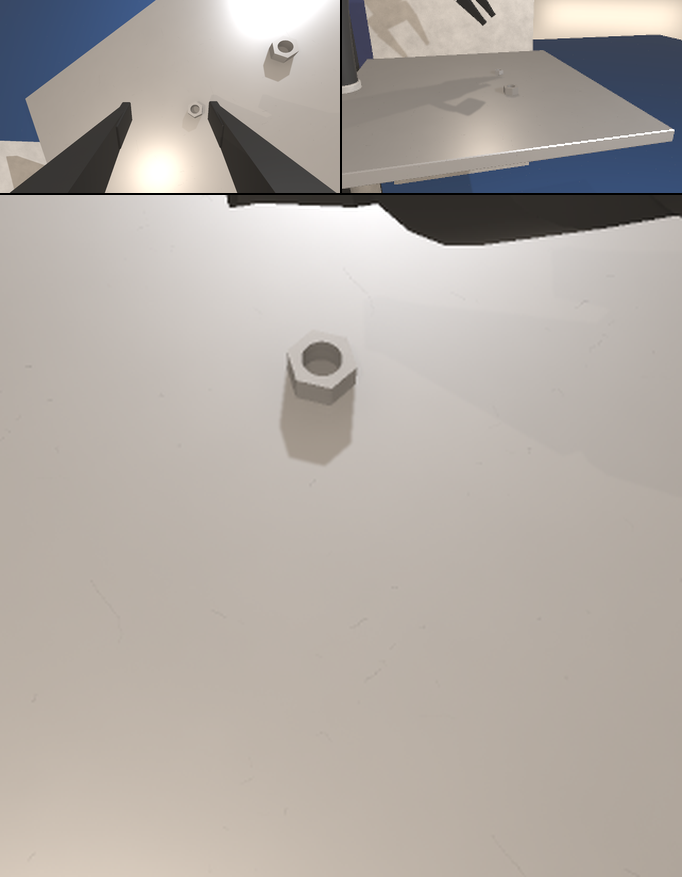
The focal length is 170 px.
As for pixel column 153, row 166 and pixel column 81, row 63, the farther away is pixel column 81, row 63.
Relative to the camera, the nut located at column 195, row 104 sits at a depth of 325 millimetres.
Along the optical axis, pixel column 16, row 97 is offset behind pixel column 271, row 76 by 1144 millimetres.
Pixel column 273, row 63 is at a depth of 323 millimetres.
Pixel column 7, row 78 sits 1549 millimetres from the camera.
